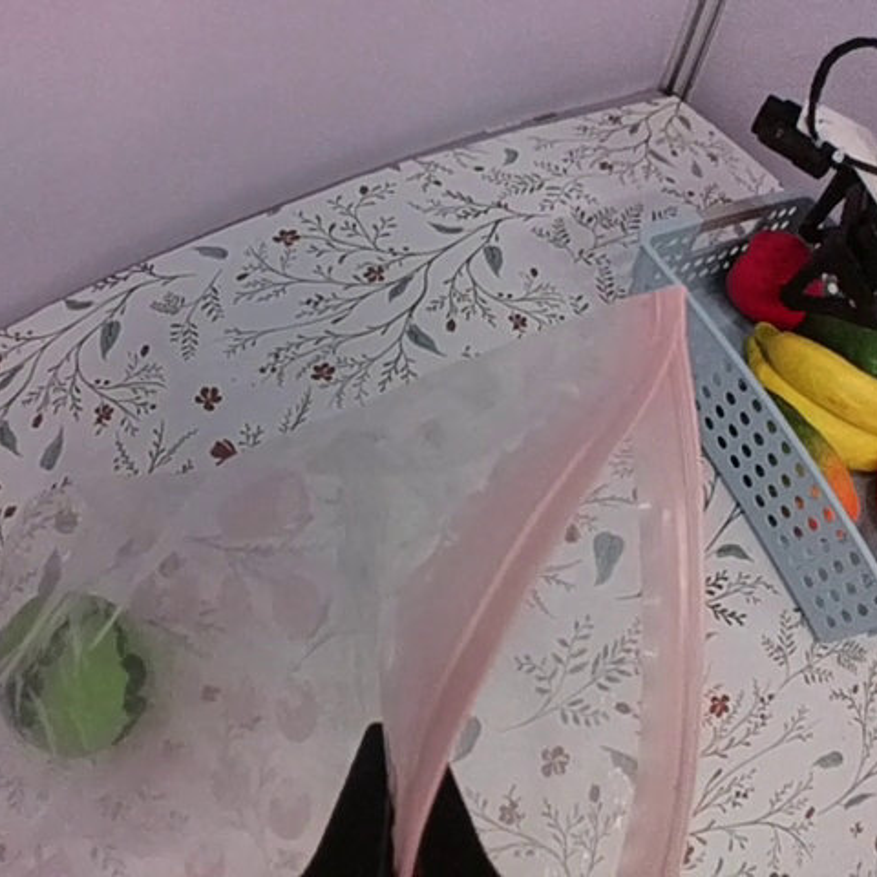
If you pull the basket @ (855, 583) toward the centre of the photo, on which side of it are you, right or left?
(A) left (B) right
A
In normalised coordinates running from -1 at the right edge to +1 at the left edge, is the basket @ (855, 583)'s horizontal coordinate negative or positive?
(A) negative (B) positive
A
